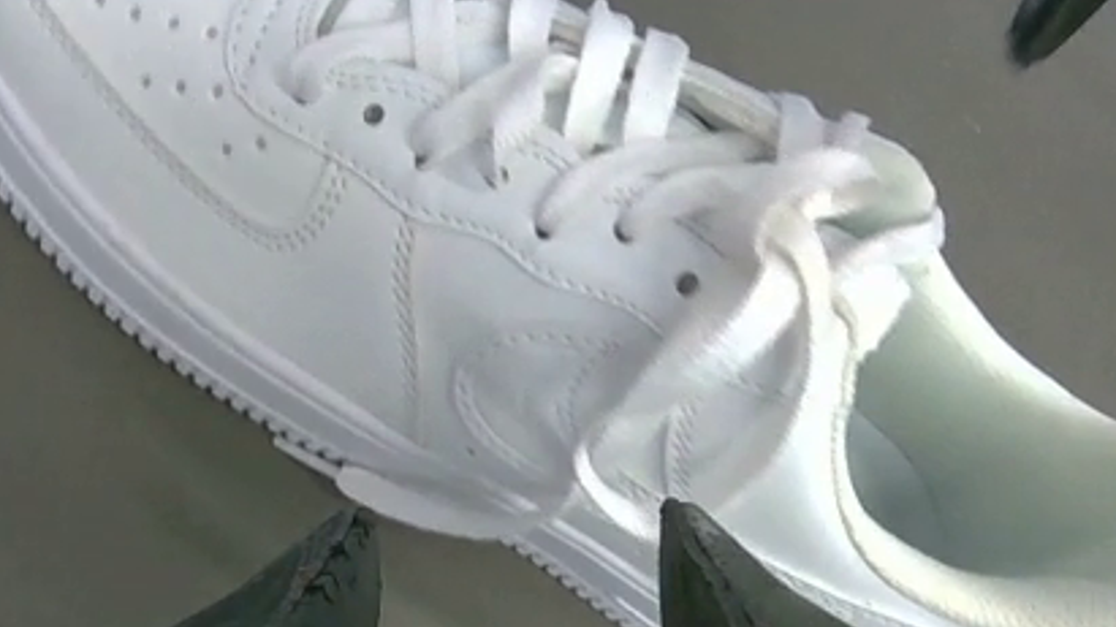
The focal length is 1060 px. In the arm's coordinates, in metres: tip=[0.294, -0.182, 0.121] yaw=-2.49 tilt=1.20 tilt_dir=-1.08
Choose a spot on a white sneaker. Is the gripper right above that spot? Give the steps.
White sneaker: at (538, 278)
Spot straight below the gripper: (346, 603)
Offset right in the picture: about 0.013 m
Offset up in the picture: about 0.049 m
Picture right, in the arm's axes = (cos(yaw), sin(yaw)) = (cos(-2.49), sin(-2.49)) = (-0.795, -0.606)
Picture up, in the arm's axes = (-sin(yaw), cos(yaw)) = (0.606, -0.795)
Move = offset right * picture right + offset up * picture up = 0.013 * (-0.795, -0.606) + 0.049 * (0.606, -0.795) = (0.019, -0.047) m
New position = tip + move = (0.294, -0.182) + (0.019, -0.047) = (0.313, -0.229) m
Length of the move = sqrt(0.019^2 + (-0.047)^2) = 0.051 m
Lined up (within 0.02 m)? 0.051 >= 0.02, so no
